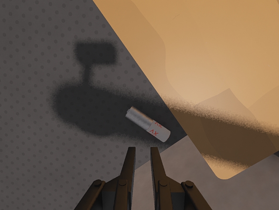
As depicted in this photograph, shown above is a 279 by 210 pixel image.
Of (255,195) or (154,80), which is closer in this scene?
(154,80)

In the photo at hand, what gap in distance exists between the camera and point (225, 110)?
20.0cm

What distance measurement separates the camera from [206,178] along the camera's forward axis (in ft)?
1.647

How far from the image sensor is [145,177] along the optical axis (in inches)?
29.65

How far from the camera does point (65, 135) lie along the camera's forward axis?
0.720ft

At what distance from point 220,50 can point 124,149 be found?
7.60 inches

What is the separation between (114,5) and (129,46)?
2.14 inches

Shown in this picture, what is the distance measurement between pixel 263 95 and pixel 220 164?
0.114 metres

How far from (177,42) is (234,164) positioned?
19.5 centimetres

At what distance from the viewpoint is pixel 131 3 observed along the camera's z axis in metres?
0.185

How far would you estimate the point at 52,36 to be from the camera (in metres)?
0.197

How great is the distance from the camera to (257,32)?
182 mm

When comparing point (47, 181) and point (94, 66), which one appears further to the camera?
point (47, 181)

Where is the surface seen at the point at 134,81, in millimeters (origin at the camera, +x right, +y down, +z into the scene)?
(-8, -33, 201)

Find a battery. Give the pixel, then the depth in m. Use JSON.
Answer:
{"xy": [147, 124], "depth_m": 0.191}

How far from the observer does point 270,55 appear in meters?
0.186

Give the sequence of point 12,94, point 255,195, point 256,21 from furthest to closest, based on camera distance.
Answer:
point 255,195, point 12,94, point 256,21

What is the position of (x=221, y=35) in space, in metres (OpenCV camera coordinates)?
(0.106, -0.090, 0.185)
